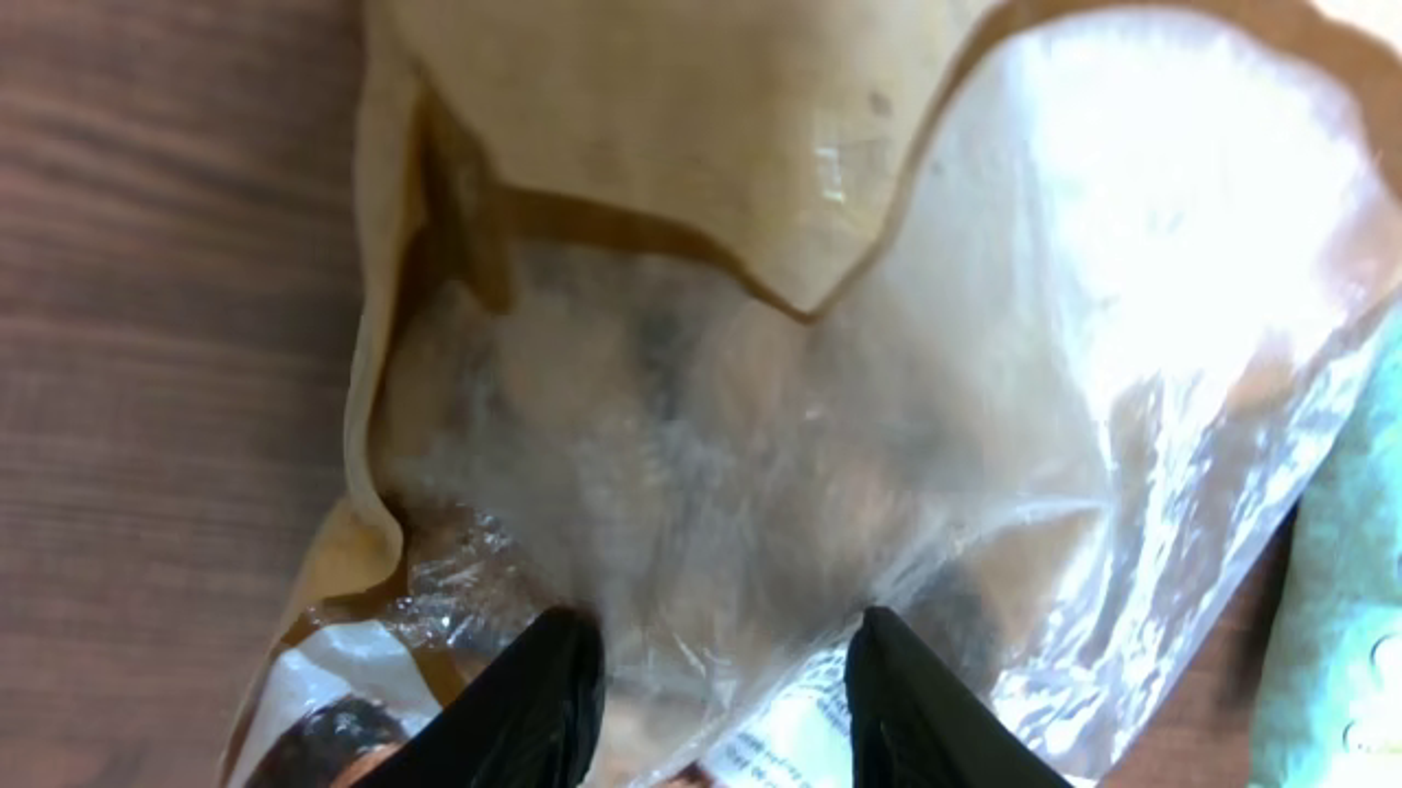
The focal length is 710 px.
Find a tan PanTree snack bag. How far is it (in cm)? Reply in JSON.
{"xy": [879, 292], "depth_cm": 10.5}
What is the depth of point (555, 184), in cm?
9.4
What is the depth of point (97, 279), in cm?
9.5
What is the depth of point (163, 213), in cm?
9.3
